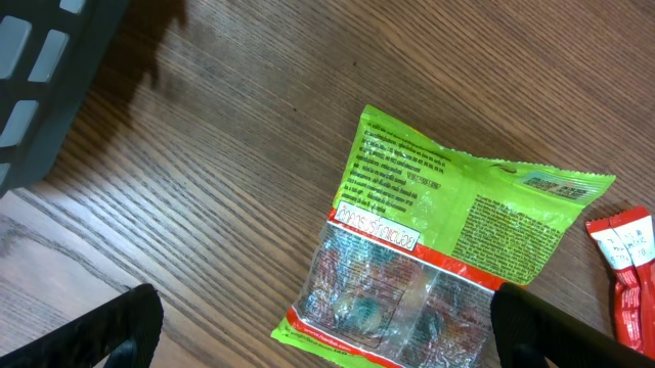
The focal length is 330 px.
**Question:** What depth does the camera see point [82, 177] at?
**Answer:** Somewhere near 8.7in.

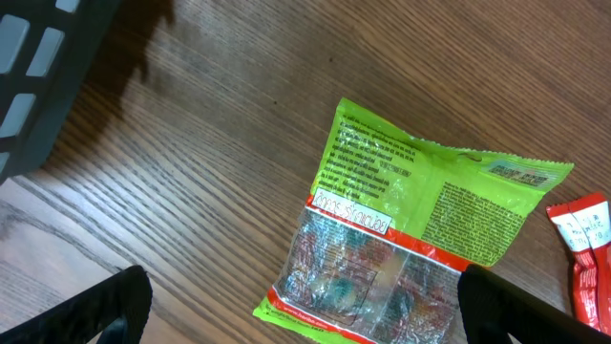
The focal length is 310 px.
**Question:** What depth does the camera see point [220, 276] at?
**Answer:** Somewhere near 9.0in.

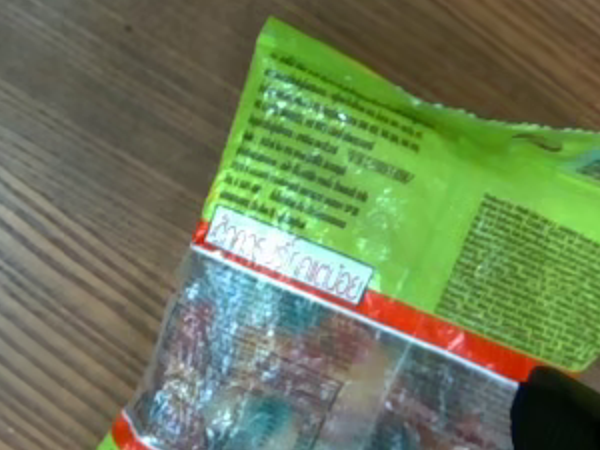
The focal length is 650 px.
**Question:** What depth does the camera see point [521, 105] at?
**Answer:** Somewhere near 8.5in.

